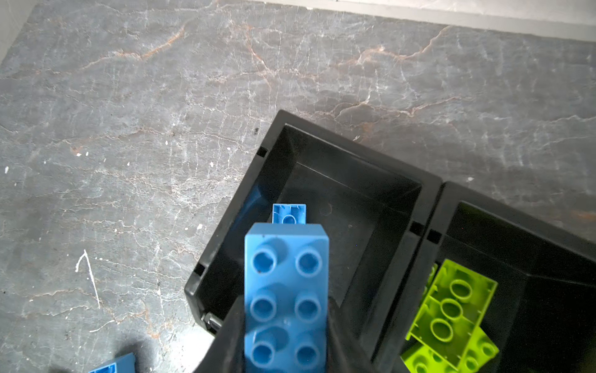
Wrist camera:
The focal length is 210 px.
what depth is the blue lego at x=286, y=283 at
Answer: About 6.9 cm.
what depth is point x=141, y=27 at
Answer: About 32.2 cm.
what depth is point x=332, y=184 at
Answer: About 21.6 cm.
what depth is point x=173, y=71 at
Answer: About 29.2 cm.
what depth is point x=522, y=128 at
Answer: About 20.0 cm.
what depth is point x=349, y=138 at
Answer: About 22.7 cm.
